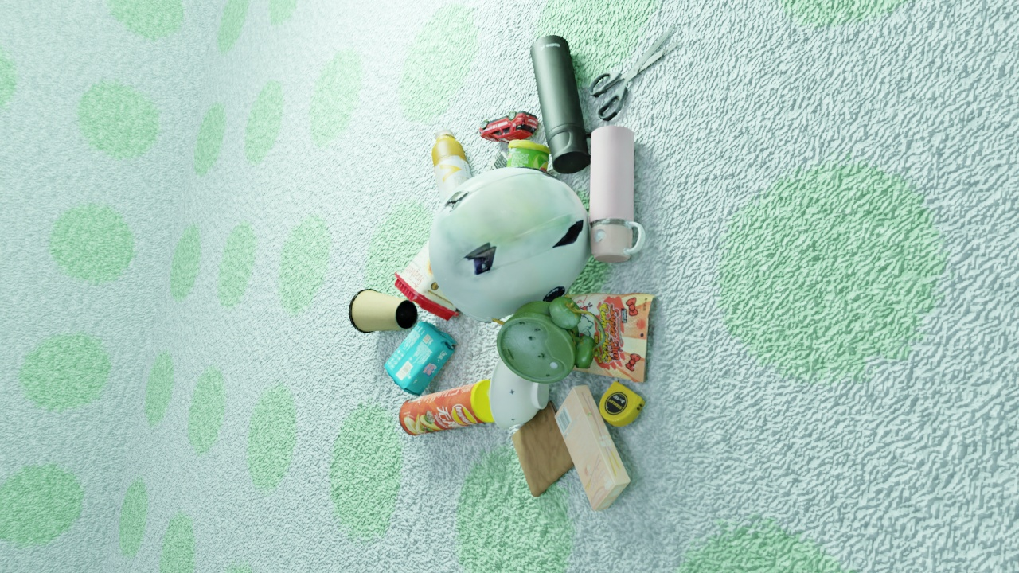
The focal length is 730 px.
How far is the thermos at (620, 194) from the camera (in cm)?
108.1
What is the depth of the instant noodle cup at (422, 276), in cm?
134.1
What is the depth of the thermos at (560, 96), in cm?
119.9
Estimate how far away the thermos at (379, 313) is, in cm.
147.5
